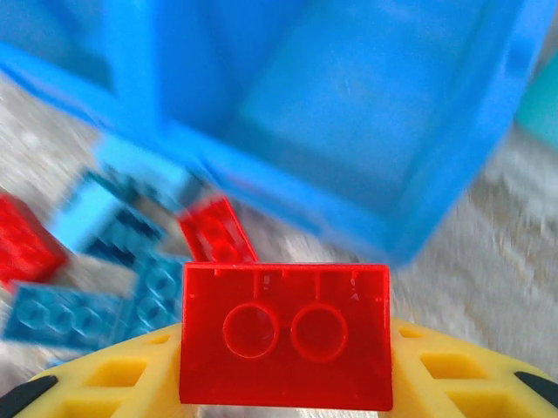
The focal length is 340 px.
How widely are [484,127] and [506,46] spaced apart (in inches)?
1.33

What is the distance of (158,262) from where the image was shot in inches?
7.58

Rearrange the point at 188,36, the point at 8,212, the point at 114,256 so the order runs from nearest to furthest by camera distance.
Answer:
the point at 188,36 < the point at 114,256 < the point at 8,212

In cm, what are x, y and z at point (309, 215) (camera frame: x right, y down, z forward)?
(1.5, 0.3, 16.8)

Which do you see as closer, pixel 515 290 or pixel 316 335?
pixel 316 335

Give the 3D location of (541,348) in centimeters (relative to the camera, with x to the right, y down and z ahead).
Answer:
(14.3, 7.6, 18.4)

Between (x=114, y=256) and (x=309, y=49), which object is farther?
(x=309, y=49)

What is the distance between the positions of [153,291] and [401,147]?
177 mm

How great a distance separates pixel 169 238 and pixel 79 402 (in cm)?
16.5

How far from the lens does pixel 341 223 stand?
0.520 ft

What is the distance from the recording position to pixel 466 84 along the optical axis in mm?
164

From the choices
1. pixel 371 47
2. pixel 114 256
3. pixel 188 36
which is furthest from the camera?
pixel 371 47

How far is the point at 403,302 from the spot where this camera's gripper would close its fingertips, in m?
0.126

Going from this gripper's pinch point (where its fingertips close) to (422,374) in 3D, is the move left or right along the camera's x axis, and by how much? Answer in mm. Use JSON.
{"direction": "right", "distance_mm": 25}

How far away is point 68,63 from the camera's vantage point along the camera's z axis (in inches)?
10.56

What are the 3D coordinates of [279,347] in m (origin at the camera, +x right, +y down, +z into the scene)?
(0.000, 0.030, 0.074)

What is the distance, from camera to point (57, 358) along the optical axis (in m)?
0.200

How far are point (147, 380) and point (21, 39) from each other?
0.917ft

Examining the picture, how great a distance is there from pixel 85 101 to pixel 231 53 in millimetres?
88

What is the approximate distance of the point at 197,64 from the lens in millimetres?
181

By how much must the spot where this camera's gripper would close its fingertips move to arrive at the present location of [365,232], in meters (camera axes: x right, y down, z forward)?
(0.038, -0.025, 0.062)

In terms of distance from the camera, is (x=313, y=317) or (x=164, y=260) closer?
(x=313, y=317)

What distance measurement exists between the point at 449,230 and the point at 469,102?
0.103 metres

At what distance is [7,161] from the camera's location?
0.247 metres

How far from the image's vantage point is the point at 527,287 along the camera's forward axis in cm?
19.4

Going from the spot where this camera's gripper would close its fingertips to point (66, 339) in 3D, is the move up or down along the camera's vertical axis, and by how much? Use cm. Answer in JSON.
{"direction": "down", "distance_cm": 3.6}

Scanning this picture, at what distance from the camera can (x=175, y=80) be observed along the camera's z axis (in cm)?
17.1
